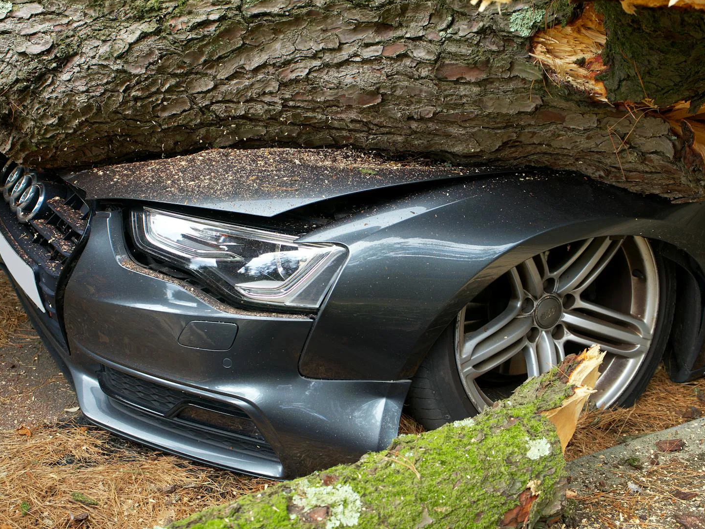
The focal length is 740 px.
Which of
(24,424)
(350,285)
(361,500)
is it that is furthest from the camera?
(24,424)

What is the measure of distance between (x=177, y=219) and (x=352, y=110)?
0.63m

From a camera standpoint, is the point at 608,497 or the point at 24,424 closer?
the point at 608,497

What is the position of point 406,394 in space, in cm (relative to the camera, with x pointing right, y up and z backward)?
(17, -40, -226)

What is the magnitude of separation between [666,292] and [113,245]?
1958mm

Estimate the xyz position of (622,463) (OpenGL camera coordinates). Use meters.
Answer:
(0.89, -0.66, -2.44)

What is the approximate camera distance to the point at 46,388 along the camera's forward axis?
9.79 ft

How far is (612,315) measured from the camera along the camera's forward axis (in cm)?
272

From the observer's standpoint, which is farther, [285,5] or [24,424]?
[24,424]

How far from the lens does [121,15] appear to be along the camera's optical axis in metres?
2.20

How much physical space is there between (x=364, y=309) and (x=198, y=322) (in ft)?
1.55

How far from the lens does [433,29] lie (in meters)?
2.07

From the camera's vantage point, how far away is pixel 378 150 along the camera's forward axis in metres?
2.40

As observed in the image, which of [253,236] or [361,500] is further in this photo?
[253,236]

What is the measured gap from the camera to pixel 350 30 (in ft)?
6.99

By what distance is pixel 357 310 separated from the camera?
208 centimetres

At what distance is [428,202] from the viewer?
7.10ft

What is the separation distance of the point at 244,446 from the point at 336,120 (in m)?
1.06

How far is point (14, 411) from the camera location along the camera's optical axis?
9.32 ft

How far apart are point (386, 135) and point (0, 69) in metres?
1.22

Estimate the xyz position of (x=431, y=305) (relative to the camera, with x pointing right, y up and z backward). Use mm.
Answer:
(228, -118, -2117)

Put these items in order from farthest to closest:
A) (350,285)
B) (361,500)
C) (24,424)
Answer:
1. (24,424)
2. (350,285)
3. (361,500)

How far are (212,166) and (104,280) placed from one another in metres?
0.48
